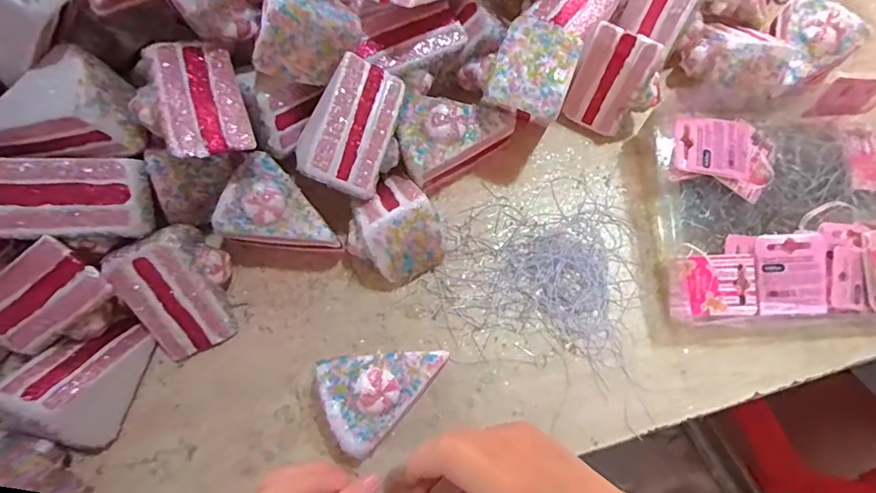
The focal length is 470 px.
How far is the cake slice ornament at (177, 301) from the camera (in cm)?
33.3
